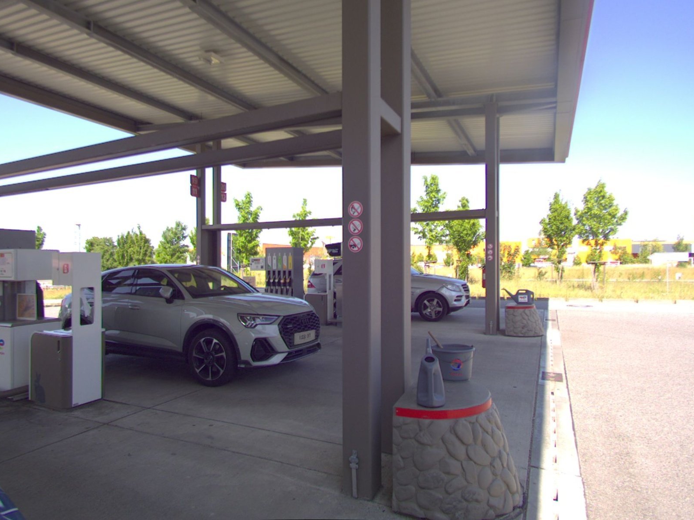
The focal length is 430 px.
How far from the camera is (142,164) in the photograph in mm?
4506

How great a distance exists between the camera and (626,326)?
1031 centimetres

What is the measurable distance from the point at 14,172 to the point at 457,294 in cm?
954

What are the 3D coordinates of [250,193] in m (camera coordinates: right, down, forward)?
(-6.74, -4.49, 29.57)

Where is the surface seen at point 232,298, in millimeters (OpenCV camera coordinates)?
(-1502, 489, 5560)

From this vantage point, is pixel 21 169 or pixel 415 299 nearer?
pixel 21 169

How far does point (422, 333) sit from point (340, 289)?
3.40 m

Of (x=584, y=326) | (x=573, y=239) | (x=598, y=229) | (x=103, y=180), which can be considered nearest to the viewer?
(x=103, y=180)

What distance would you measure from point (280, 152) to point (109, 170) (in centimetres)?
225

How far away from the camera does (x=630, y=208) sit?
834 inches

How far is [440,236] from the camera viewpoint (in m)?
24.2

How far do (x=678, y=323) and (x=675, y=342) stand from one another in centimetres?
341

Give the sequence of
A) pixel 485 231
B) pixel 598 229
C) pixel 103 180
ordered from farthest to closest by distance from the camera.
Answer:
pixel 485 231 > pixel 598 229 > pixel 103 180

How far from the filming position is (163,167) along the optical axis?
4402 millimetres

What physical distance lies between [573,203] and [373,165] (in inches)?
1092

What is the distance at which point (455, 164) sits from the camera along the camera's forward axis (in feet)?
49.9

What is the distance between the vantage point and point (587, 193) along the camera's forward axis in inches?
860

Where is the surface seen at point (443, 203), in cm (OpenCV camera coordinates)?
(530, -308, 2451)

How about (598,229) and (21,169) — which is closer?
(21,169)

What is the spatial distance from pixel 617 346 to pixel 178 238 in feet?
120

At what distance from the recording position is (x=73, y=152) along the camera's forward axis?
3905mm

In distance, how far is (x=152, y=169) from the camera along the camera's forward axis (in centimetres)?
450

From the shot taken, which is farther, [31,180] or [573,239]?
[573,239]
